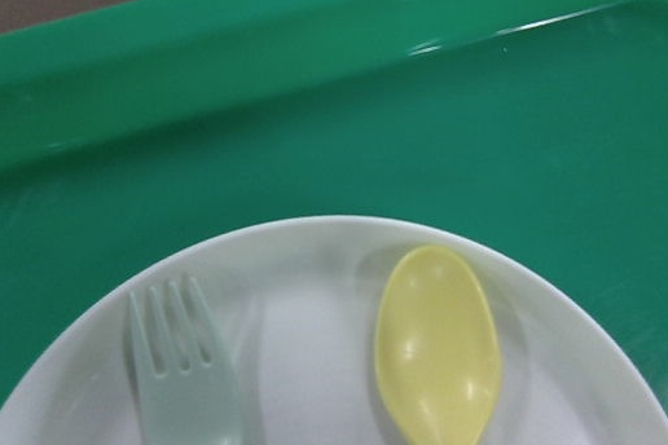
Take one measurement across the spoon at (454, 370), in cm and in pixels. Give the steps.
Real size: about 3.3 cm
Opposite edges: (376, 370), (500, 370)
Size in pixels = 500 - 376 = 124 px
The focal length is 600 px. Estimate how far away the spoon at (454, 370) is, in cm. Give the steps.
Depth = focal length * real size / size in pixels = 600 * 3.3 / 124 = 16.0 cm
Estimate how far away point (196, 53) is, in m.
0.15
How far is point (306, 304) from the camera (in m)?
0.17
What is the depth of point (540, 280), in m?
0.16
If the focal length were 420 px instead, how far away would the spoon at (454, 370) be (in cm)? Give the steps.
Depth = focal length * real size / size in pixels = 420 * 3.3 / 124 = 11.2 cm
